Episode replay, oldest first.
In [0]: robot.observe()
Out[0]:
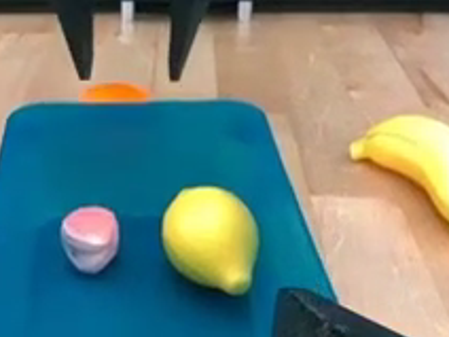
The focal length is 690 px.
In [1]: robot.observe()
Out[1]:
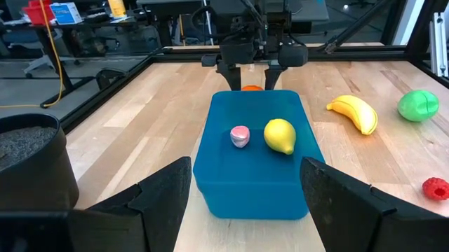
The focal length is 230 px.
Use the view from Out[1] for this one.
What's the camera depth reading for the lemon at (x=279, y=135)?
~11.9in
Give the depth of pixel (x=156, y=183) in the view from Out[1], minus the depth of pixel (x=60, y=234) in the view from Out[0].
-11.1in
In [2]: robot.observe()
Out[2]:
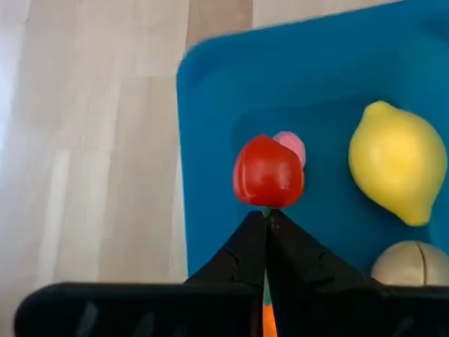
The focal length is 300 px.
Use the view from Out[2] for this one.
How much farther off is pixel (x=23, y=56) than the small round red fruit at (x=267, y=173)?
~6.2in
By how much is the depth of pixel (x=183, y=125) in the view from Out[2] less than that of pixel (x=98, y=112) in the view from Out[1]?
12.9in
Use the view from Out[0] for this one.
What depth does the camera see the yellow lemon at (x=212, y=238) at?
~12.3in
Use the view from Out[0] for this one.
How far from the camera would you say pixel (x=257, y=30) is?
~25.2in
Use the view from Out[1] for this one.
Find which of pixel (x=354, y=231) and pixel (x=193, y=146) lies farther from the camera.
Pixel (x=193, y=146)
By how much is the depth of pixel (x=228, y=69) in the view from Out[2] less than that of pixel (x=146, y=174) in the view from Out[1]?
6.2in
